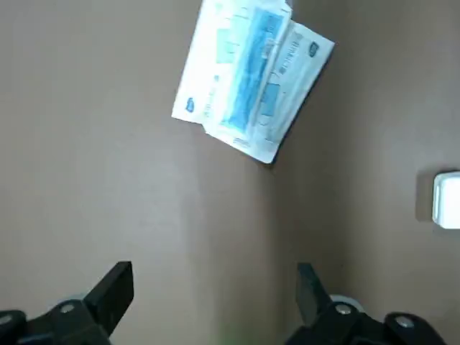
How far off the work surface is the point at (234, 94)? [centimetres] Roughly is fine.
~2 cm
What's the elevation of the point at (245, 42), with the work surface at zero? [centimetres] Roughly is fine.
~2 cm
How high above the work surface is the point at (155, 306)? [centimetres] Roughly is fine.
~0 cm
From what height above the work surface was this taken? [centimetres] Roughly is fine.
~53 cm
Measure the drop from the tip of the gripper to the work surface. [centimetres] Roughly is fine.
~39 cm
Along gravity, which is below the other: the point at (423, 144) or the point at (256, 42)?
the point at (423, 144)
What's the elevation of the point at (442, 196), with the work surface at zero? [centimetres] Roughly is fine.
~3 cm
